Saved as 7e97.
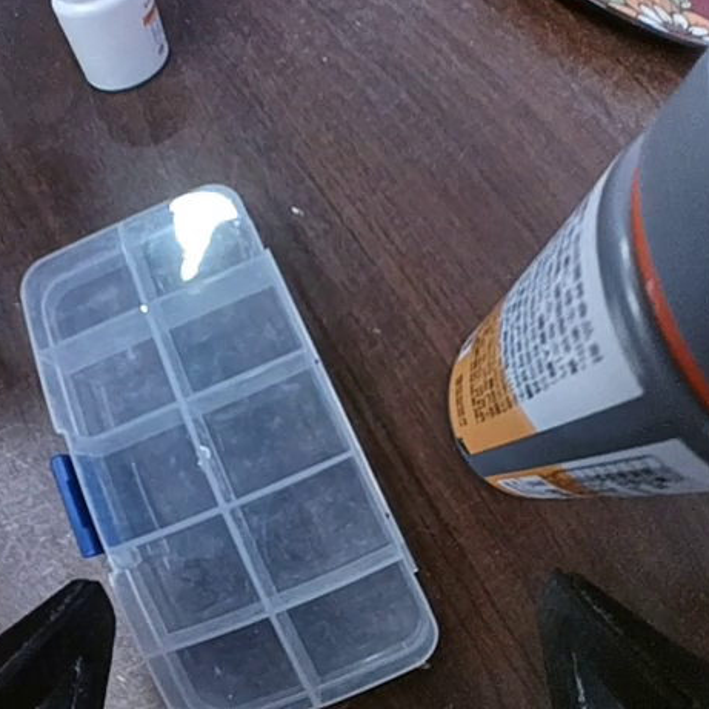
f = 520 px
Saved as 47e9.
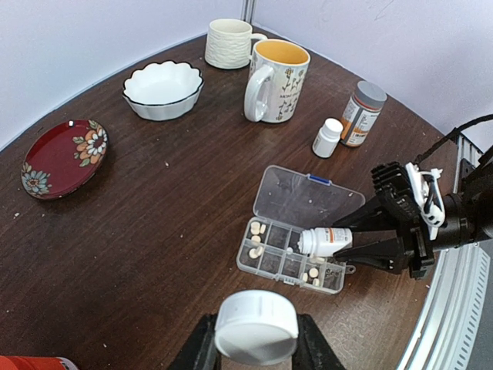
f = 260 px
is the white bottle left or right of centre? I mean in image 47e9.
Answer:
Right.
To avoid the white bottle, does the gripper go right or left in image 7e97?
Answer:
Right.
